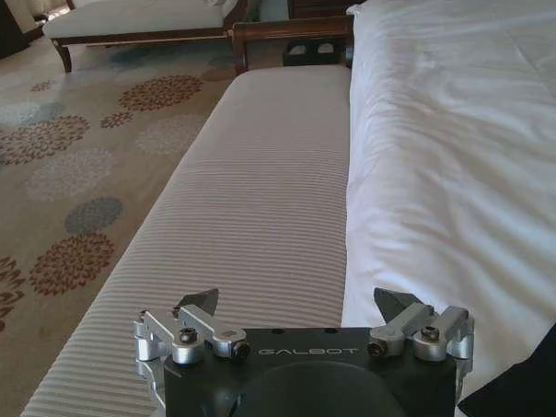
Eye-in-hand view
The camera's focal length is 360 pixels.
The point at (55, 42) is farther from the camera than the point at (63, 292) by 163 centimetres.
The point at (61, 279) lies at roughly 129 centimetres from the camera.
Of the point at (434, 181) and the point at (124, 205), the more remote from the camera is the point at (124, 205).
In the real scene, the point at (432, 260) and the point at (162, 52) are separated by 331 centimetres, point to point.
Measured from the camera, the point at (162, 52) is 316 centimetres away.
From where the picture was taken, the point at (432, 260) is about 41 centimetres away.
